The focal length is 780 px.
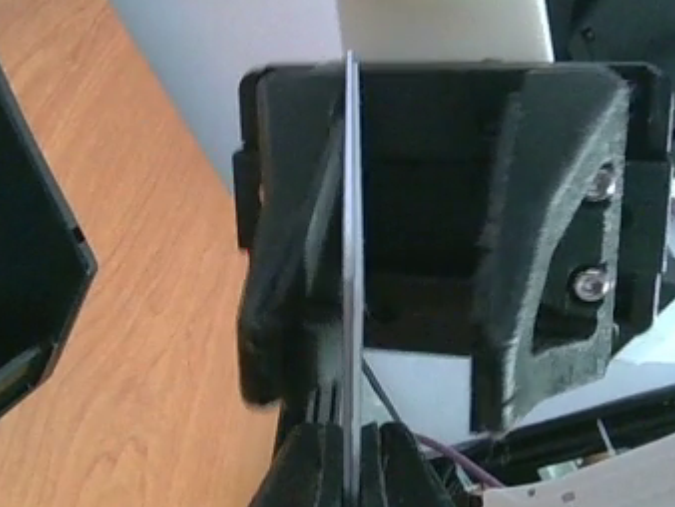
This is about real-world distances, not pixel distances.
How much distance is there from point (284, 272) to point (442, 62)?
0.248 feet

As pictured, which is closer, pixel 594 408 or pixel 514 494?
pixel 514 494

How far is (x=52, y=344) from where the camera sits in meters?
0.347

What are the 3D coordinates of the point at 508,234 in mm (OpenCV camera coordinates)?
(26, -3, 118)

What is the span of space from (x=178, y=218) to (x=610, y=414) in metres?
0.561

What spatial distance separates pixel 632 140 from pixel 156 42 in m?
0.558

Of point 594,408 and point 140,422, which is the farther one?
point 594,408

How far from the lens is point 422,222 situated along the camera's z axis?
177 millimetres

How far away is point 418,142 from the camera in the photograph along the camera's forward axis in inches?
6.73

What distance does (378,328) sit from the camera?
18.4 cm

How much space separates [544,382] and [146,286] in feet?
1.392

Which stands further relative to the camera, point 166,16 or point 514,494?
point 166,16

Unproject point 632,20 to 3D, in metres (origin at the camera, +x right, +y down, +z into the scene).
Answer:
(0.088, -0.070, 0.229)

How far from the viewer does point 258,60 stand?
2.200 feet

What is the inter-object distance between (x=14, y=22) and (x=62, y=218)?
8.16 inches

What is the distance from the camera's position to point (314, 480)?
0.260 feet

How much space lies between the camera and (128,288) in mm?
500

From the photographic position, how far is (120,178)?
0.533 metres

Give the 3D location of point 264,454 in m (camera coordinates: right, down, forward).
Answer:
(-0.055, 0.150, 0.600)

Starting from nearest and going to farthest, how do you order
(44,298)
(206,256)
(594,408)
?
(44,298) → (206,256) → (594,408)

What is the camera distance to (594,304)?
15.8 centimetres

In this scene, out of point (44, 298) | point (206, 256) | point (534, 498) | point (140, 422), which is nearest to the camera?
point (44, 298)

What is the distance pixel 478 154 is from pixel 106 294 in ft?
1.161
